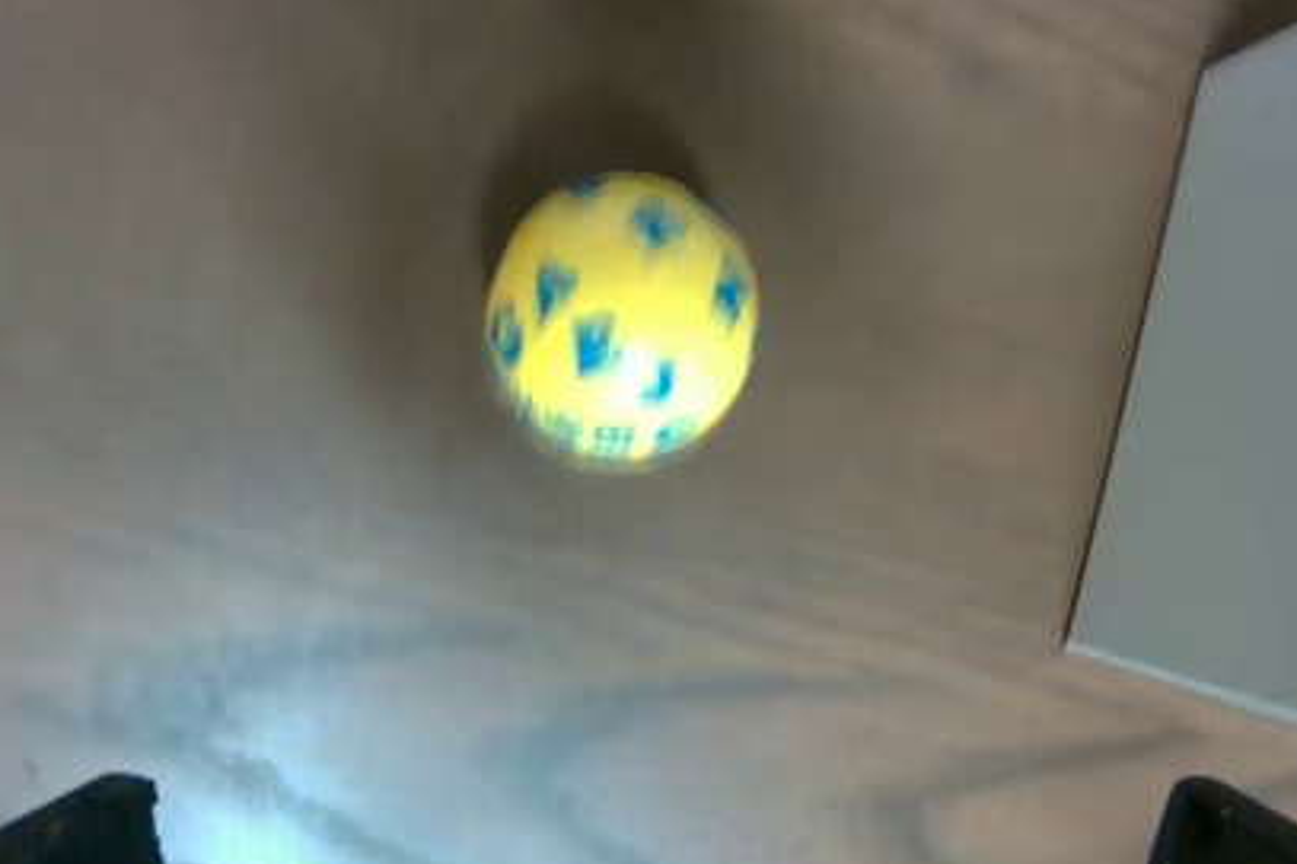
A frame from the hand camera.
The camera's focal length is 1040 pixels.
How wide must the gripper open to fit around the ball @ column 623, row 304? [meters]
The ball @ column 623, row 304 measures 0.064 meters across.
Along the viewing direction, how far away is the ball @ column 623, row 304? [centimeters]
The z-distance from the camera to the ball @ column 623, row 304 is 22.2 centimeters.
